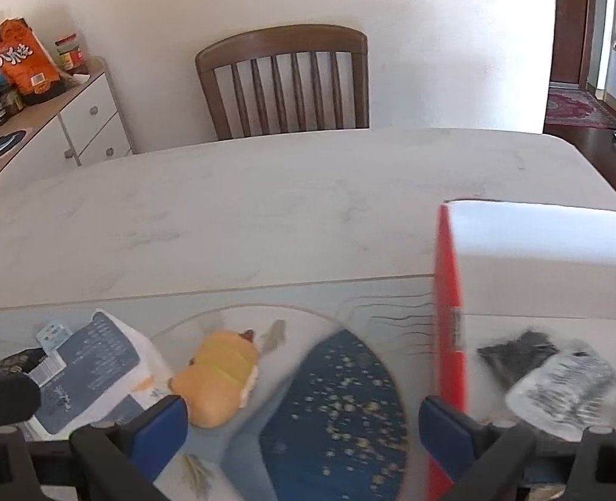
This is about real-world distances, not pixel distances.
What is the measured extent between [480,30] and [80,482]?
51.34 inches

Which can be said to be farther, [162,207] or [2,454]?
[162,207]

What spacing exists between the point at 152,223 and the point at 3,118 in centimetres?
83.4

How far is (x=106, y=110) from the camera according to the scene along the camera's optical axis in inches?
45.39

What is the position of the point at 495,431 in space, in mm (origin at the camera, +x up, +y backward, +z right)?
(-40, -88, 43)

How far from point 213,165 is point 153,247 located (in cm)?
16.6

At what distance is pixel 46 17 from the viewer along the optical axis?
3.351 feet

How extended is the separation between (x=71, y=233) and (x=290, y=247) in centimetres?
29.8

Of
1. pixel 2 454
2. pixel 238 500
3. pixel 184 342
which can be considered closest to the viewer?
pixel 2 454

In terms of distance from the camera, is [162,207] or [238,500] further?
[162,207]

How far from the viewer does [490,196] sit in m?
0.468

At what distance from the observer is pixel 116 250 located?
0.475 m

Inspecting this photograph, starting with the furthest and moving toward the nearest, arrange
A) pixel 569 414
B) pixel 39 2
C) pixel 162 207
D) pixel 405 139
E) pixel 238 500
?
pixel 39 2, pixel 405 139, pixel 162 207, pixel 238 500, pixel 569 414

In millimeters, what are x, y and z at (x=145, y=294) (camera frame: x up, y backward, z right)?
(-41, -413, -158)

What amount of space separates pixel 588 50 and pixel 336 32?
2457mm

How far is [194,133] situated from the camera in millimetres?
1304

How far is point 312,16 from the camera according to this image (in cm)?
107.5

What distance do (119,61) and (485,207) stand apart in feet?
3.979

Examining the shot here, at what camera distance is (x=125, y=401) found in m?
0.295

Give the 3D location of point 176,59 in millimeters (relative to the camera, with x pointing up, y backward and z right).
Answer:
(551, -1150, -368)

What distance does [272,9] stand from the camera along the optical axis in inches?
41.85

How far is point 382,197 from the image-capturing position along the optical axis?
0.486m

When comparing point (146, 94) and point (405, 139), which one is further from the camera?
point (146, 94)
